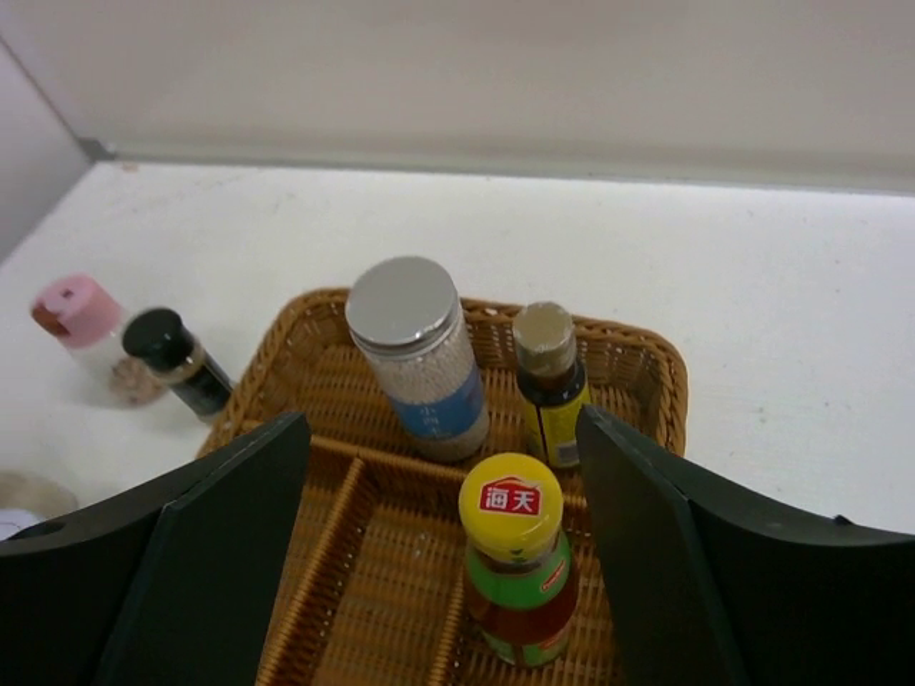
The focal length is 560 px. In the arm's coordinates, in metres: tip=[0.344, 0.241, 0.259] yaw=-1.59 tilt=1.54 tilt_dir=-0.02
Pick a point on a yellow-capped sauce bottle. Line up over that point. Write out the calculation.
Yellow-capped sauce bottle: pixel (519, 563)
Spot straight below the gripper: (464, 487)
Offset right in the image ≈ 0.015 m
Offset up in the image ≈ -0.019 m
Image right, in the arm's axes = (cos(yaw), sin(yaw)) = (cos(-1.59), sin(-1.59)) = (-0.019, -1.000)
Image up, in the arm's axes = (-sin(yaw), cos(yaw)) = (1.000, -0.019)
Move = offset right · image right + offset up · image up = 0.015 · (-0.019, -1.000) + (-0.019) · (1.000, -0.019) = (-0.019, -0.015) m
Goal = tip + move = (0.344, 0.241) + (-0.019, -0.015) = (0.325, 0.226) m
Length of the move = √((-0.019)² + (-0.015)²) = 0.024 m
Lined up before moving (within 0.02 m)? 0.024 ≥ 0.02, so no
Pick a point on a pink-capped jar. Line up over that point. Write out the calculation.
Pink-capped jar: pixel (75, 307)
Spot straight below the gripper: (464, 487)
Offset right in the image ≈ -0.289 m
Offset up in the image ≈ 0.192 m
Image right, in the arm's axes = (cos(yaw), sin(yaw)) = (cos(-1.59), sin(-1.59)) = (-0.019, -1.000)
Image up, in the arm's axes = (-sin(yaw), cos(yaw)) = (1.000, -0.019)
Move = offset right · image right + offset up · image up = -0.289 · (-0.019, -1.000) + 0.192 · (1.000, -0.019) = (0.197, 0.285) m
Goal = tip + move = (0.344, 0.241) + (0.197, 0.285) = (0.541, 0.526) m
Length of the move = √(0.197² + 0.285²) = 0.346 m
Lined up before moving (within 0.02 m)? 0.346 ≥ 0.02, so no
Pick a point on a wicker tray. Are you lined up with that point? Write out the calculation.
Wicker tray: pixel (369, 599)
Spot straight below the gripper: (464, 487)
Offset right in the image ≈ -0.086 m
Offset up in the image ≈ 0.015 m (measured in the arm's xy plane; from this camera angle, the point appears below the landing spot)
Image right, in the arm's axes = (cos(yaw), sin(yaw)) = (cos(-1.59), sin(-1.59)) = (-0.019, -1.000)
Image up, in the arm's axes = (-sin(yaw), cos(yaw)) = (1.000, -0.019)
Move = offset right · image right + offset up · image up = -0.086 · (-0.019, -1.000) + 0.015 · (1.000, -0.019) = (0.017, 0.086) m
Goal = tip + move = (0.344, 0.241) + (0.017, 0.086) = (0.361, 0.327) m
Length of the move = √(0.017² + 0.086²) = 0.088 m
Lined up (within 0.02 m)? 0.088 ≥ 0.02, so no
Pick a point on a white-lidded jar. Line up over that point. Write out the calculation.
White-lidded jar: pixel (405, 315)
Spot straight below the gripper: (464, 487)
Offset right in the image ≈ -0.033 m
Offset up in the image ≈ 0.109 m
Image right, in the arm's axes = (cos(yaw), sin(yaw)) = (cos(-1.59), sin(-1.59)) = (-0.019, -1.000)
Image up, in the arm's axes = (-sin(yaw), cos(yaw)) = (1.000, -0.019)
Move = offset right · image right + offset up · image up = -0.033 · (-0.019, -1.000) + 0.109 · (1.000, -0.019) = (0.110, 0.031) m
Goal = tip + move = (0.344, 0.241) + (0.110, 0.031) = (0.454, 0.272) m
Length of the move = √(0.110² + 0.031²) = 0.114 m
Lined up before moving (within 0.02 m)? 0.114 ≥ 0.02, so no
